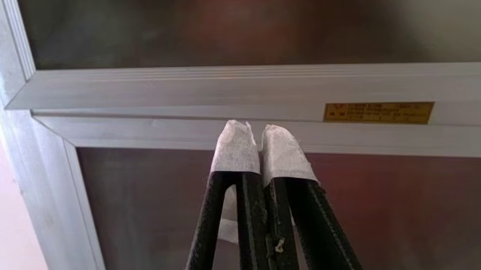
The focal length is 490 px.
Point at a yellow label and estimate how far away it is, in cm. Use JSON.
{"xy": [383, 111], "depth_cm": 39.3}
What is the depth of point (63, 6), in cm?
36.3
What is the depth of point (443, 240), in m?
0.49
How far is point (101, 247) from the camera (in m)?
0.54
